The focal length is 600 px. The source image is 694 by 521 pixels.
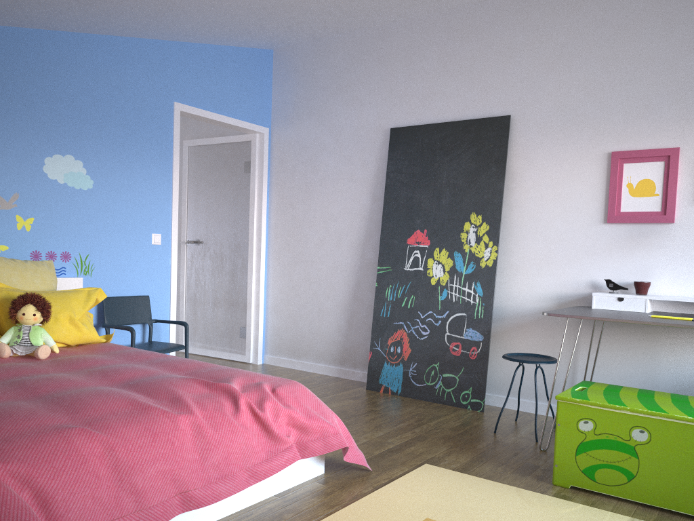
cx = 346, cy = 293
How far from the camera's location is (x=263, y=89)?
5.30 m

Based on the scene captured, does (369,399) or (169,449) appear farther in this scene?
(369,399)

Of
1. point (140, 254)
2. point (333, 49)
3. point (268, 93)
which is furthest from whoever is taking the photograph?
point (268, 93)

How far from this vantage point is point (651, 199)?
3.61 metres

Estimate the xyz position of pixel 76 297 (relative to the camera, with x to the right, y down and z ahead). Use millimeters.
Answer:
(-1506, 22, 3347)

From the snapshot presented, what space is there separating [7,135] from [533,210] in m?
3.34

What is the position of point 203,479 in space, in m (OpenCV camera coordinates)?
(-0.51, 0.66, 2.12)

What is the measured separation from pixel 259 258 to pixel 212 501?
346 centimetres

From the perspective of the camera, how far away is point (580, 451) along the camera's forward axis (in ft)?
8.81

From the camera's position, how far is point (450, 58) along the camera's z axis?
4359 millimetres

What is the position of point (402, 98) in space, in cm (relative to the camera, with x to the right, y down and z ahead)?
(42, -150, 460)

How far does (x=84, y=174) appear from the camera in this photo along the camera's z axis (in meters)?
4.00

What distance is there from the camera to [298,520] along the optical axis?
230 centimetres

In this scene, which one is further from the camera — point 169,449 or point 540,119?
point 540,119

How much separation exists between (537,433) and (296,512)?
5.98ft

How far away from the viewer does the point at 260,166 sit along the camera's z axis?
17.6ft

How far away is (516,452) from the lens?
3224 millimetres

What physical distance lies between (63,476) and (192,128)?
15.9 ft

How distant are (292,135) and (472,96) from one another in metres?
1.69

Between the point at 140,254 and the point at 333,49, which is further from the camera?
the point at 333,49

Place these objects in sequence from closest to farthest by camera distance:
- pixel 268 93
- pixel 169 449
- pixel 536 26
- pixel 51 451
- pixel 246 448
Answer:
1. pixel 51 451
2. pixel 169 449
3. pixel 246 448
4. pixel 536 26
5. pixel 268 93

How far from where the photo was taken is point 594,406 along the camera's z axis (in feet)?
8.65

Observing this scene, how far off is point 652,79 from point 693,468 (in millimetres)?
2345
